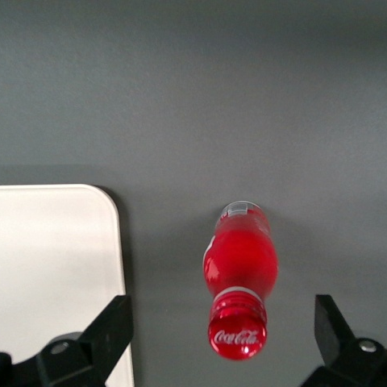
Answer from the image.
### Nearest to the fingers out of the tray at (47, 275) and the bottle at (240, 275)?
It would be the bottle.

